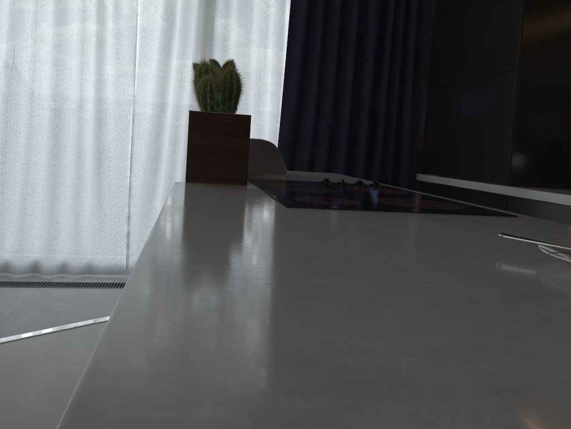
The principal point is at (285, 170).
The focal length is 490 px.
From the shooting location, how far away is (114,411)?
21 centimetres

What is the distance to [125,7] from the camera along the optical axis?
302 cm

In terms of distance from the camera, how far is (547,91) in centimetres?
240

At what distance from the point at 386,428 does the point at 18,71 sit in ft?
10.6

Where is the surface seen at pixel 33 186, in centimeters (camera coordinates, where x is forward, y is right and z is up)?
(297, -152, -10)

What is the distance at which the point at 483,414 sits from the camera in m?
0.23

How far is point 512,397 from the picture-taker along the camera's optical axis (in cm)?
24

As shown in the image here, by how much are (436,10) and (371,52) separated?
0.51m

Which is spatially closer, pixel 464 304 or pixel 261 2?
pixel 464 304

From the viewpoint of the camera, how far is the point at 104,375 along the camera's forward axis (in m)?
0.24

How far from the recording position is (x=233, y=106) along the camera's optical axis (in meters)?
1.57

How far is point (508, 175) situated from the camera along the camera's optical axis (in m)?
2.39

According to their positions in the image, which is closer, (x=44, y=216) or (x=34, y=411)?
(x=34, y=411)

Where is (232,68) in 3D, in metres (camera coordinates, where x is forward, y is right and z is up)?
(1.57, -0.17, 0.32)

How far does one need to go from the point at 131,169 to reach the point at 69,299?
2.77ft

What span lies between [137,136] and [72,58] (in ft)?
1.99

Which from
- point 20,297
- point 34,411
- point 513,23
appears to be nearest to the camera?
point 34,411

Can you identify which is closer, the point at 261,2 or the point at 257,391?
the point at 257,391

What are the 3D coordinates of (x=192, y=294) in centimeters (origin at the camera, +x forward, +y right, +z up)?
(38, -7, -9)

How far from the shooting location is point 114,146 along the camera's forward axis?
3.06 meters

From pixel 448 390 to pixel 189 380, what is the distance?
0.42ft

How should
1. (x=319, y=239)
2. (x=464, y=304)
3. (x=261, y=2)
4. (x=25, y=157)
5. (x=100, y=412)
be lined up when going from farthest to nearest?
(x=261, y=2) > (x=25, y=157) > (x=319, y=239) > (x=464, y=304) > (x=100, y=412)

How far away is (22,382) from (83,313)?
215 cm
